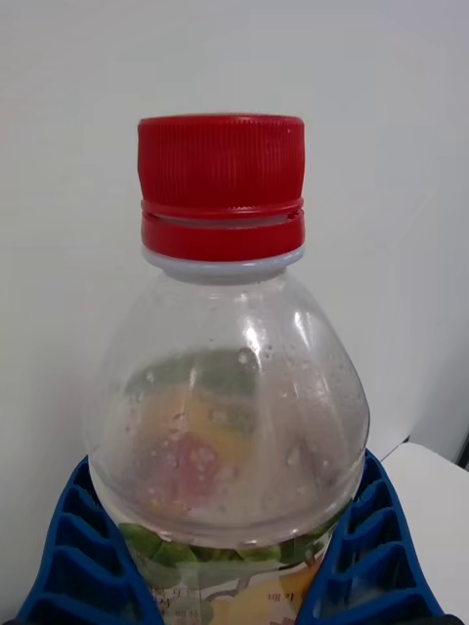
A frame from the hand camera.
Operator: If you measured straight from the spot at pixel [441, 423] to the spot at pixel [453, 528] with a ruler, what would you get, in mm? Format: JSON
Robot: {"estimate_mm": 282}
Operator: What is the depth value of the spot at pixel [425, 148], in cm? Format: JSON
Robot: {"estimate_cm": 37.7}
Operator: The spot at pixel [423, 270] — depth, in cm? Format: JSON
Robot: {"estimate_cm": 48.3}
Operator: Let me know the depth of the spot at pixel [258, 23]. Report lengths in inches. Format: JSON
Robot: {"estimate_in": 8.2}
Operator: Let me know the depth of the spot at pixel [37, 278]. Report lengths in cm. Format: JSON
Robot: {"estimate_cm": 18.4}
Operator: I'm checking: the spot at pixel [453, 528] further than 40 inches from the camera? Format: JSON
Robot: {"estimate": false}
